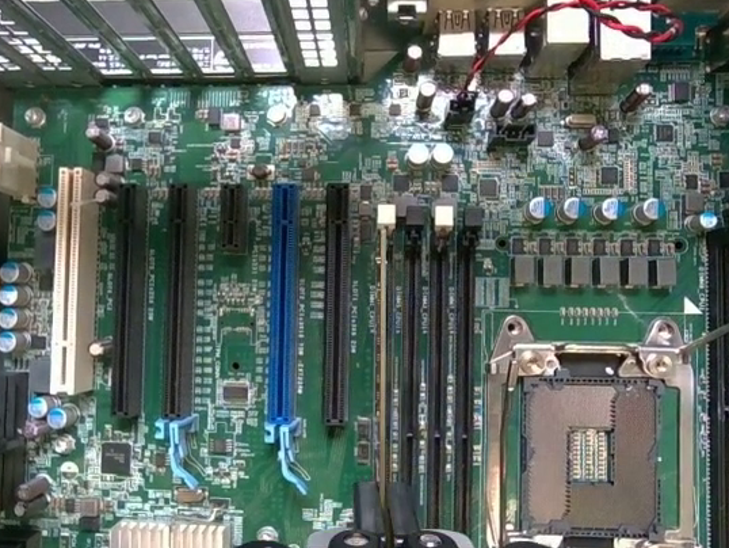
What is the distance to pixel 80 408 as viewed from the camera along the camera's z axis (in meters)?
0.21

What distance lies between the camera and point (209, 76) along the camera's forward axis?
0.698ft

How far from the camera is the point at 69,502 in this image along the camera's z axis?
0.663 feet

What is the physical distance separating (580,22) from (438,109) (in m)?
0.06

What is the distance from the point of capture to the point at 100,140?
208 mm

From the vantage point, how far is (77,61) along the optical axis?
20.0 cm

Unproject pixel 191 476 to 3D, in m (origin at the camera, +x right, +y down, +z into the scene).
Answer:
(-0.063, 0.074, 0.190)

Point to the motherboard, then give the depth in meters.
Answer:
(236, 333), 0.209 meters

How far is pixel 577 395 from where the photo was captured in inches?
7.98

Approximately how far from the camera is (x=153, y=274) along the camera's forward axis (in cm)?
21.0

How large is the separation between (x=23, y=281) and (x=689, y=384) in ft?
0.86

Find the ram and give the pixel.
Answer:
[381, 346]

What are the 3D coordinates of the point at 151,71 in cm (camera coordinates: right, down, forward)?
(-8.4, -8.0, 20.9)

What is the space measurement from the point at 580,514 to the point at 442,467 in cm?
5.4

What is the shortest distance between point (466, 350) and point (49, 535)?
18.1 centimetres

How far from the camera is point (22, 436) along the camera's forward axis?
0.648 ft
